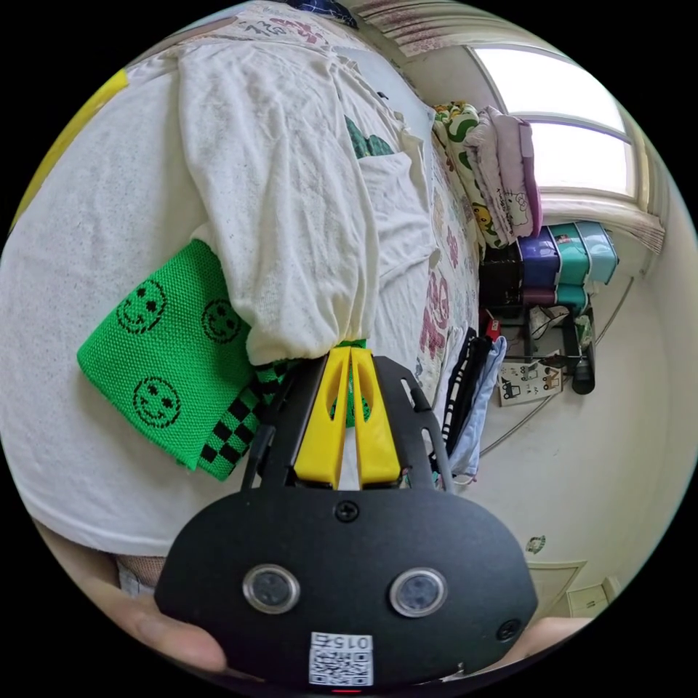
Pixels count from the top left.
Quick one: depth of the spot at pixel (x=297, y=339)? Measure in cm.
Depth: 13.3 centimeters.
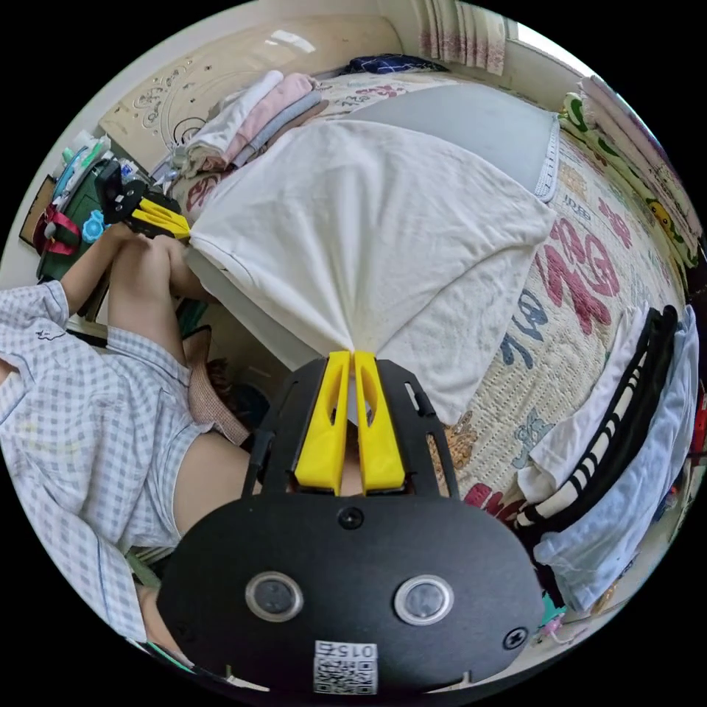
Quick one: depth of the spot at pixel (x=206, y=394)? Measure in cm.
Depth: 47.8 centimeters.
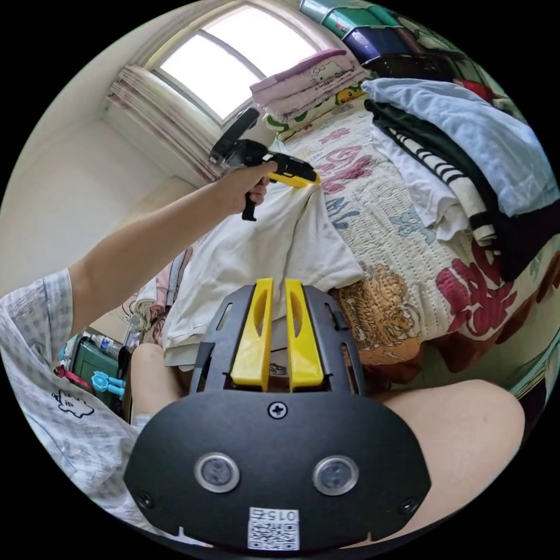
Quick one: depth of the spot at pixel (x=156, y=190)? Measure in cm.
Depth: 162.7 centimeters.
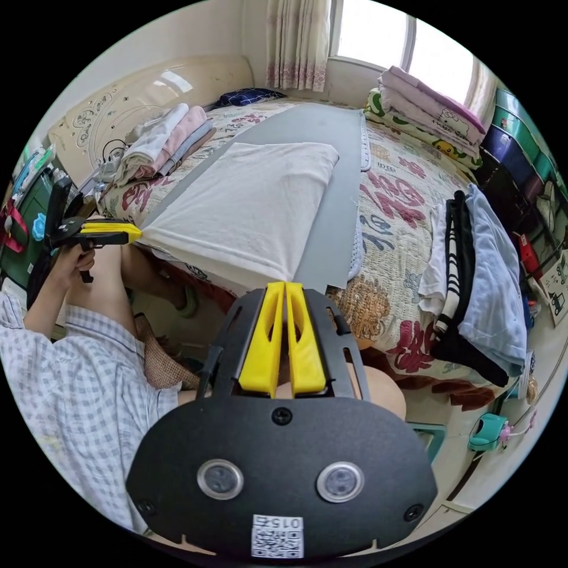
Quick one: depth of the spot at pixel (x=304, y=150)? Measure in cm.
Depth: 34.4 centimeters.
